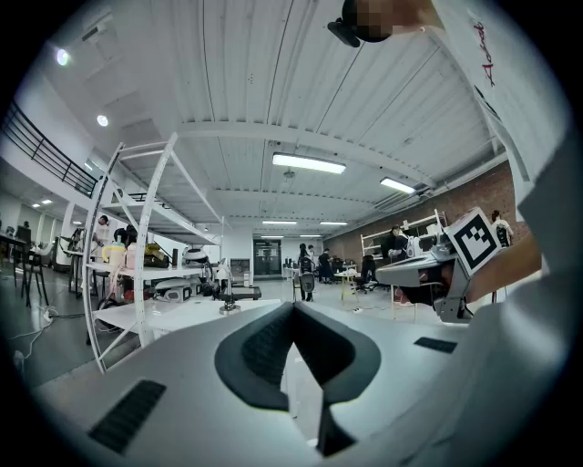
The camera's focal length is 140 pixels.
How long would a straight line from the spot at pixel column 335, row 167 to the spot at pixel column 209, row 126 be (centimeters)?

~190.5 cm

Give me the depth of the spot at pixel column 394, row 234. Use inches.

It's roughly 96.6 in from the lens.

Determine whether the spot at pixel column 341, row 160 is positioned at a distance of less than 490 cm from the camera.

yes

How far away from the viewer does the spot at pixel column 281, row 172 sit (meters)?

2.687 m, roughly.

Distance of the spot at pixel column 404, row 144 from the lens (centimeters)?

It's about 173.1 cm away.

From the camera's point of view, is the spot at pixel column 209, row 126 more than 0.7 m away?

yes

